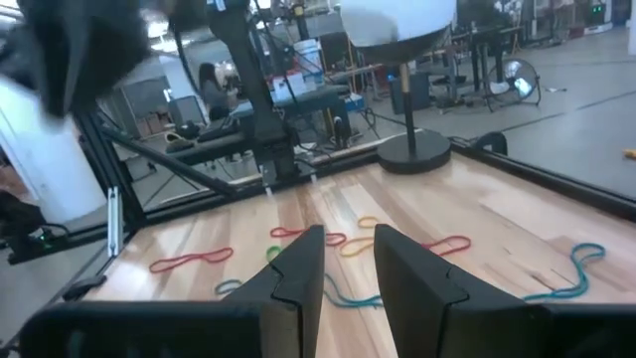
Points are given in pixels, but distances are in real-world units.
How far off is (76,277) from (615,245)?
0.782m

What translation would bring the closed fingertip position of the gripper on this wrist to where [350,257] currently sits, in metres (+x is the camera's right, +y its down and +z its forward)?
(0.031, 0.082, 0.322)

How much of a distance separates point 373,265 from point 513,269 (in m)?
0.152

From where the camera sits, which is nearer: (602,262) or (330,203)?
(602,262)

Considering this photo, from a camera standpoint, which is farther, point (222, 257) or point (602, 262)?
point (222, 257)

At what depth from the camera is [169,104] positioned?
3683 mm

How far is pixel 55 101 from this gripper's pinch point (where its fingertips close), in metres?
0.231

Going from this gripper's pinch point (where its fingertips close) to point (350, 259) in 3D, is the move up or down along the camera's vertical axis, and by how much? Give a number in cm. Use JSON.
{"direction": "down", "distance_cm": 8.3}

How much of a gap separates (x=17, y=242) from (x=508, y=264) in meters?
0.927

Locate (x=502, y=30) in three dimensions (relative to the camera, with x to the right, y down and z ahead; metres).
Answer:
(2.378, -1.966, 4.156)

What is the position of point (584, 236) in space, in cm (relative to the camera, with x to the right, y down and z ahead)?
(29.7, 6.1, 35.8)

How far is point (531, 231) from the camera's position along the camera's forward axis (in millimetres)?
388

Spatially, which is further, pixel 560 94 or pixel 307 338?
pixel 560 94

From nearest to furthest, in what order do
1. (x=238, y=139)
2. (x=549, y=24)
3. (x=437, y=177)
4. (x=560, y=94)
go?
(x=437, y=177) → (x=238, y=139) → (x=560, y=94) → (x=549, y=24)

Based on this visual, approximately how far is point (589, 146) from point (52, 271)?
10.421ft

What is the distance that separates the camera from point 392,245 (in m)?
0.088

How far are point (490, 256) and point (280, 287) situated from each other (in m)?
0.371

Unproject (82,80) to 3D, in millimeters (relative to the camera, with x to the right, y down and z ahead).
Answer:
(-160, -69, 216)

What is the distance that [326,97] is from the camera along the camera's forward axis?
1.277 m

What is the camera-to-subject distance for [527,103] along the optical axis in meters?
3.770

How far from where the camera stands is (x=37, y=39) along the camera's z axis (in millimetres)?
222

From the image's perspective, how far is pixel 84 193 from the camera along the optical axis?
11.339 ft

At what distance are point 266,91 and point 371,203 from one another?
0.994ft

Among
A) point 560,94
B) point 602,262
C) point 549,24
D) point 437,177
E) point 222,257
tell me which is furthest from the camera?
point 549,24

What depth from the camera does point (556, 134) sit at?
279.1 centimetres

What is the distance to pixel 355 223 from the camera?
0.516 meters

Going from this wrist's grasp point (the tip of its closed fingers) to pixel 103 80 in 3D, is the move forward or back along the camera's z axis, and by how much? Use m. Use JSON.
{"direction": "forward", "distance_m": 0.120}
